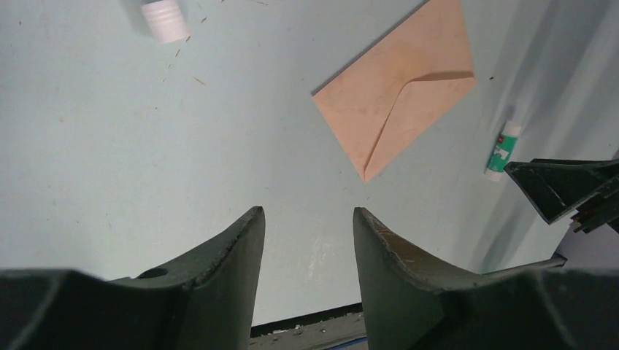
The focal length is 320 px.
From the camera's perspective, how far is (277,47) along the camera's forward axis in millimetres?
225

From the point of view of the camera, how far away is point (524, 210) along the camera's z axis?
517mm

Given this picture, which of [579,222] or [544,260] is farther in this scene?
[544,260]

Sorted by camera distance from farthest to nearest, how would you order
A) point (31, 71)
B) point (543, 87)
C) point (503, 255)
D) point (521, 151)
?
point (503, 255)
point (521, 151)
point (543, 87)
point (31, 71)

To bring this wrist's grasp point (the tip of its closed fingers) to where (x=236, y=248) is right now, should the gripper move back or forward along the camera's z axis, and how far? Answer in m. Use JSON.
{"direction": "back", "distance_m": 0.053}

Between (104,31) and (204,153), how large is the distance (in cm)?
9.5

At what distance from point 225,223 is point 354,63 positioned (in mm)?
172

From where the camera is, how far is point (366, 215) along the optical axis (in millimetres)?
131

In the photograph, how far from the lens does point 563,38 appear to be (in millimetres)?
366

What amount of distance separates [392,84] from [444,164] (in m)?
0.14

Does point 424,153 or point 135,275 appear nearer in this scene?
point 135,275

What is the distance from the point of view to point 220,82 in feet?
0.71

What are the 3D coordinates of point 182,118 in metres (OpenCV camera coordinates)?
(-0.089, -0.039, 0.217)

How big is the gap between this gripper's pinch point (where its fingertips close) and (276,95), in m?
0.12

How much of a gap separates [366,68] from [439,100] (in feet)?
0.33

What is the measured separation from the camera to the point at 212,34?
0.20 m

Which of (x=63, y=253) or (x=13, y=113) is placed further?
(x=63, y=253)

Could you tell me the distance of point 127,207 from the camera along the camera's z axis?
225 millimetres

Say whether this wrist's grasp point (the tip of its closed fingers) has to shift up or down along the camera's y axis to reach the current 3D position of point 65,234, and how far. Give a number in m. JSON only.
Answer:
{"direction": "down", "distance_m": 0.022}

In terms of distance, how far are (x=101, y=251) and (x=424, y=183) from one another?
322 millimetres

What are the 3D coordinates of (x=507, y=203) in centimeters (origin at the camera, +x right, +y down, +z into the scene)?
(30.1, 4.4, 48.0)

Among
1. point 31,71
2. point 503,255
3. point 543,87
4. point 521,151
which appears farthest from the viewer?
point 503,255

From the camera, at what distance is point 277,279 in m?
0.33

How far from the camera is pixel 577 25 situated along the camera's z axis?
0.37 metres

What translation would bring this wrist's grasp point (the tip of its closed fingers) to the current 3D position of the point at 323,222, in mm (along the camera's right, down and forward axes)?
(13, 29, 171)

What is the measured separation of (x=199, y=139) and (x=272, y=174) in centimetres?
6.8

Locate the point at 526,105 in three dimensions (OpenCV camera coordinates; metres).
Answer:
(0.270, -0.088, 0.391)
